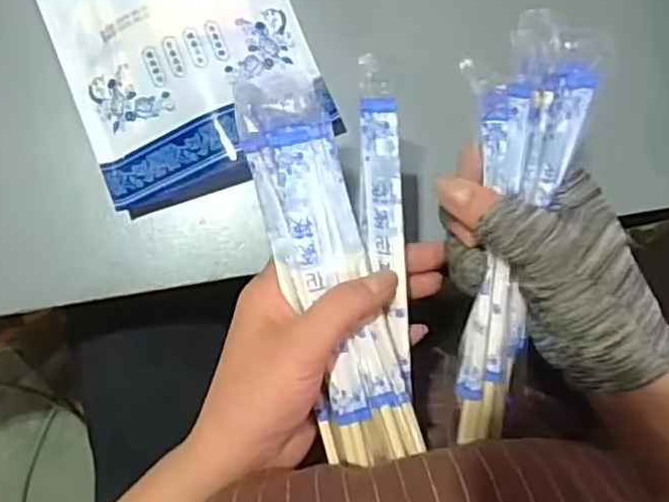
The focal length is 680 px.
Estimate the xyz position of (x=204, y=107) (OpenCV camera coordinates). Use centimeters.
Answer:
(-7.3, -8.0, 38.0)

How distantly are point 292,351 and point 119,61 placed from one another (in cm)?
20.3

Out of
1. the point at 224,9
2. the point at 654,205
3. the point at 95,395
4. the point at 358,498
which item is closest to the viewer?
the point at 358,498

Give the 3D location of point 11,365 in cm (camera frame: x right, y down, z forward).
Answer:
(-44.7, 15.8, 93.8)

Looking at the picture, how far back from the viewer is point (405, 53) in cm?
54.8

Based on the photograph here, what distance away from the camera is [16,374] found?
94.0 centimetres

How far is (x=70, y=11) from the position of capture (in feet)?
1.31

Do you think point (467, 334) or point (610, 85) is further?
point (610, 85)

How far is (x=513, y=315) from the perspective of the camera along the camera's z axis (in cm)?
34.7

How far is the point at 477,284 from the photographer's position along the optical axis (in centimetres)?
32.7

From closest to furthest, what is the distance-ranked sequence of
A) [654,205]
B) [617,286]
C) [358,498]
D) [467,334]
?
[358,498], [617,286], [467,334], [654,205]

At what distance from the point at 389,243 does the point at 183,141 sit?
137 mm

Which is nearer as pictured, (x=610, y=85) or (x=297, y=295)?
(x=297, y=295)

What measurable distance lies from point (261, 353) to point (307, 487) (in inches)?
2.57

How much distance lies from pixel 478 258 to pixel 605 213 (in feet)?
0.20

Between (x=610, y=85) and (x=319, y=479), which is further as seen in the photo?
(x=610, y=85)

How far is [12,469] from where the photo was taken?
0.95 m

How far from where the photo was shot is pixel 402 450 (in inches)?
13.75

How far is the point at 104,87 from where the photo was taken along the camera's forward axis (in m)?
0.40

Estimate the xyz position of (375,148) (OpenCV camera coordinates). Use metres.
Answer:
(0.019, -0.048, 0.318)

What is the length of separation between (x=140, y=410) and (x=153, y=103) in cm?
23.7

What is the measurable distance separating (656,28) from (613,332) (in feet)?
0.77

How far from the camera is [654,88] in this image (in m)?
0.44
